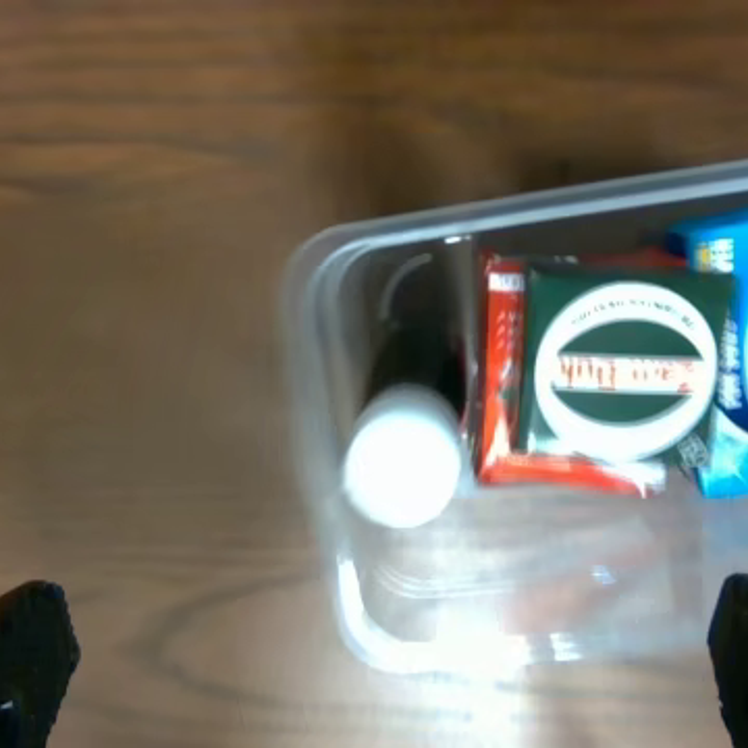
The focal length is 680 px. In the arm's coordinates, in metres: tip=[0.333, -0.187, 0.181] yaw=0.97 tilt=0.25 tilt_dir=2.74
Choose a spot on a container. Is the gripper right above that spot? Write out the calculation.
Container: pixel (551, 574)
Going straight down, the gripper lands at: (387, 449)
Error right in the picture ≈ 0.071 m
Error up in the picture ≈ -0.095 m
Picture right, in the arm's axes = (cos(yaw), sin(yaw)) = (cos(0.97), sin(0.97)) = (0.565, 0.825)
Picture up, in the arm's axes = (-sin(yaw), cos(yaw)) = (-0.825, 0.565)
Move = error right × picture right + error up × picture up = 0.071 × (0.565, 0.825) + (-0.095) × (-0.825, 0.565) = (0.118, 0.005) m
Target = tip + move = (0.333, -0.187) + (0.118, 0.005) = (0.451, -0.182) m
Distance to move = √(0.118² + 0.005²) = 0.118 m
Lined up (within 0.02 m)? 0.118 ≥ 0.02, so no
